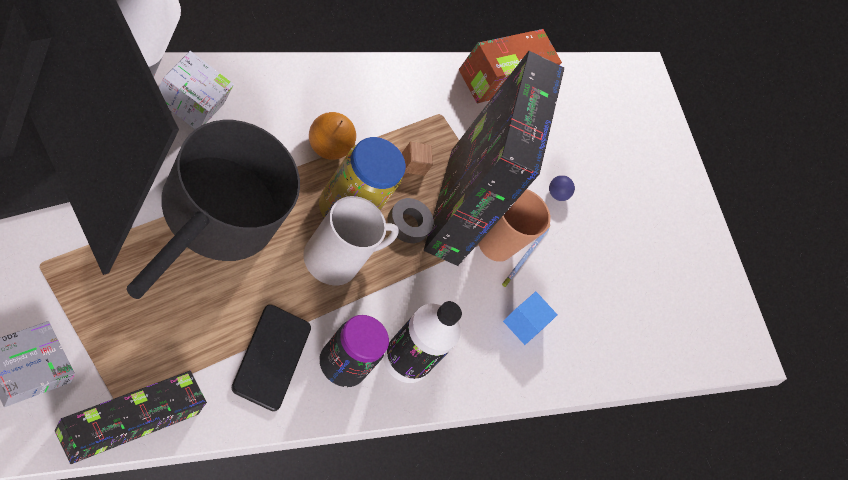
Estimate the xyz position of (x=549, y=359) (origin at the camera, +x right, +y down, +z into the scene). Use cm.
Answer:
(18.2, 17.3, 219.9)

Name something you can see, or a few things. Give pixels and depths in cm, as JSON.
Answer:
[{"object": "cube", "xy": [530, 318], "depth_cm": 216.2}, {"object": "box", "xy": [194, 90], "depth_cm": 211.3}]

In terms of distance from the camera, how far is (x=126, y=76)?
1.65m

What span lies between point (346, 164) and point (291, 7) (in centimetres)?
157.7

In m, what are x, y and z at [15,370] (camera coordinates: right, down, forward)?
(-0.496, 0.158, 1.842)

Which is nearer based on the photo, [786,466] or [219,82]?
[219,82]

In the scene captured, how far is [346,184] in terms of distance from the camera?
2.08 metres

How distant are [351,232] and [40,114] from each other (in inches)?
18.55

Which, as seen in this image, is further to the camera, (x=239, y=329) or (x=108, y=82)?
(x=239, y=329)

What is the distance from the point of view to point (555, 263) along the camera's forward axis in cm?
228.8

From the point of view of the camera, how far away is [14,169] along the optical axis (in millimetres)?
1994

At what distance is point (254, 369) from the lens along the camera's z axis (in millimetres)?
1993

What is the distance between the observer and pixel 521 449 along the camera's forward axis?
3236mm

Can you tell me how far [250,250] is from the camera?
6.747 ft

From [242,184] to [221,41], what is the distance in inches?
54.30

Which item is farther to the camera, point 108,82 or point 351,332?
point 351,332

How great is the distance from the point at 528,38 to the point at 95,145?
852 millimetres

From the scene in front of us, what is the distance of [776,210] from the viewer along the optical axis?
12.732ft
